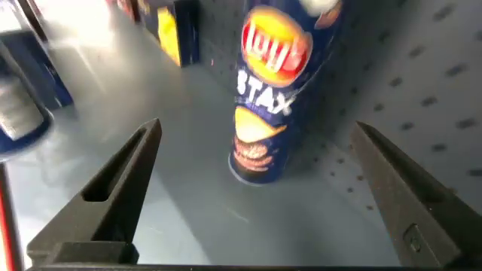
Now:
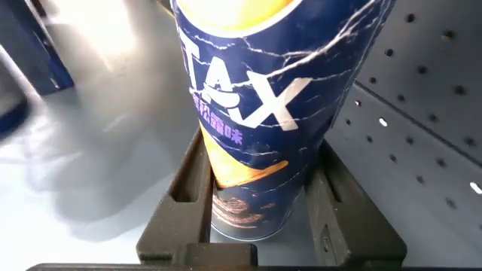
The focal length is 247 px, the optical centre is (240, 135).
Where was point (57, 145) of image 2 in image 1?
[64, 151]
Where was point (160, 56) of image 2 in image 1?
[144, 77]
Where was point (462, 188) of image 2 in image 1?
[354, 175]
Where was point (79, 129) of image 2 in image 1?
[81, 139]
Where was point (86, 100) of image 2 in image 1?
[85, 116]
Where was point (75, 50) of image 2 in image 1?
[73, 73]
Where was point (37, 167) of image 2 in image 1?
[50, 169]
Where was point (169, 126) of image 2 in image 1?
hidden
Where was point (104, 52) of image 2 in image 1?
[97, 74]
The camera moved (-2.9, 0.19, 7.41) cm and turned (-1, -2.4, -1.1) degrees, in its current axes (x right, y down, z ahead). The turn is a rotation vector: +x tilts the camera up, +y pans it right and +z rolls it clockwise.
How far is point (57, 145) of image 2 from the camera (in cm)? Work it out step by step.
Match in image 1: (64, 151)
Lens distortion: small
Without the rotation = (64, 151) rotated by (1, 2.4, 1.1) degrees = (79, 143)
Parallax in x = 79 - 57 = 22 px
Pixels from centre = 79 - 240 = -161 px
Depth = (focal length * move right - pixels from centre * move ahead) / parallax = (247 * (-2.9) - (-161) * 7.41) / 22 = (-716.3 - (-1193.01)) / 22 = 476.71 / 22 = 21.7 cm
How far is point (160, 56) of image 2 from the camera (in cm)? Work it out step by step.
Match in image 1: (144, 77)
Lens distortion: small
Without the rotation = (144, 77) rotated by (1, 2.4, 1.1) degrees = (156, 72)
Parallax in y = 72 - 56 = 16 px
Pixels from centre = 72 - 135 = -63 px
Depth = (focal length * move down - pixels from centre * move ahead) / parallax = (247 * 0.19 - (-63) * 7.41) / 16 = (46.93 - (-466.83)) / 16 = 513.76 / 16 = 32.1 cm
